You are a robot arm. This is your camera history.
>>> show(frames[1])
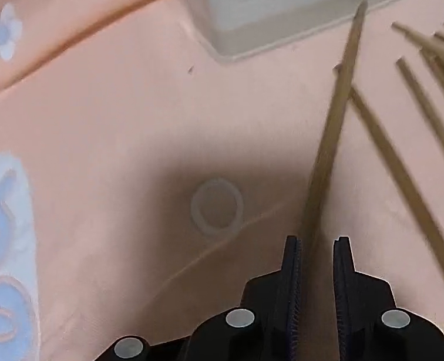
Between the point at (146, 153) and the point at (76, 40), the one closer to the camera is the point at (146, 153).
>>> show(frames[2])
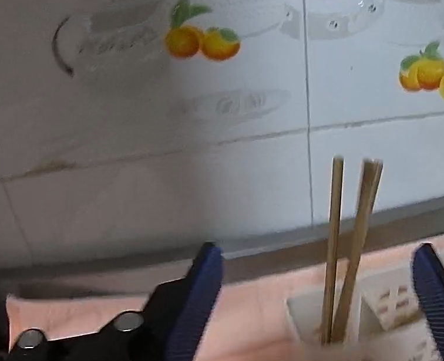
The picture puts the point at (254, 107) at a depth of 32.9 centimeters.
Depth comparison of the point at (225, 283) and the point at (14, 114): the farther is the point at (225, 283).
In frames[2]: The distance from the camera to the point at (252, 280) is 37.2 centimeters.
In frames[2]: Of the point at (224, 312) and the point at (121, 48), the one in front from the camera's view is the point at (121, 48).
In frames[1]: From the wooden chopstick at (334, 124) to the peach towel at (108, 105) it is 14.0 centimeters.
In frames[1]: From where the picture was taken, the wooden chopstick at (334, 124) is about 17.7 centimeters away.
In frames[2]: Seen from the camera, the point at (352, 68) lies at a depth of 31.9 centimeters.
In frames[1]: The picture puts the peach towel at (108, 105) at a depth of 22.1 centimeters.
